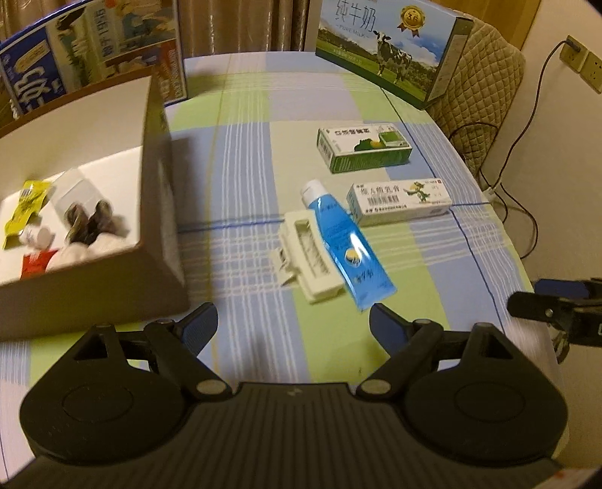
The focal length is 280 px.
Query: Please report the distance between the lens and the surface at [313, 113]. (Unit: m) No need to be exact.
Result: 0.41 meters
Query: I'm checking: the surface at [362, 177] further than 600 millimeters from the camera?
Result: no
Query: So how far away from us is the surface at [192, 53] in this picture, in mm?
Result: 1215 millimeters
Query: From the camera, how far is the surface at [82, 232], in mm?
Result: 218 millimeters
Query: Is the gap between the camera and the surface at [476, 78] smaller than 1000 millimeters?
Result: yes
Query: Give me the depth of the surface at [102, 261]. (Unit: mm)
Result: 132 millimeters
